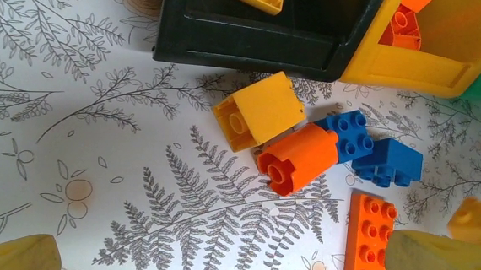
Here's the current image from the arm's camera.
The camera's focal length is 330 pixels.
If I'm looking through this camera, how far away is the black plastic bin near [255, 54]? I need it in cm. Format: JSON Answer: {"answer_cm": 18.7}
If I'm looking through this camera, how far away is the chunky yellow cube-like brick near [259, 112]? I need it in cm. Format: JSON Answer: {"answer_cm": 18.2}
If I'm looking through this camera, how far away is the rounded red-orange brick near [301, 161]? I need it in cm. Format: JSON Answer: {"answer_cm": 18.7}
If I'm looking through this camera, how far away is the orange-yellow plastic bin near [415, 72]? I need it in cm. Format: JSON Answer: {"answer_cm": 22.9}
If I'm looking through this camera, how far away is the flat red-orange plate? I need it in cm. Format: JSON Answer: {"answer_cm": 21.9}
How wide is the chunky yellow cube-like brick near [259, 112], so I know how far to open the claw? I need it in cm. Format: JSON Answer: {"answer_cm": 3.2}
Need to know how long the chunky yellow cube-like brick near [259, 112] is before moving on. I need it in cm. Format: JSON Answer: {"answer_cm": 4.9}
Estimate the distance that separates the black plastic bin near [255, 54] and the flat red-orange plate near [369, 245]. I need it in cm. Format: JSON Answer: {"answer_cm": 14.9}
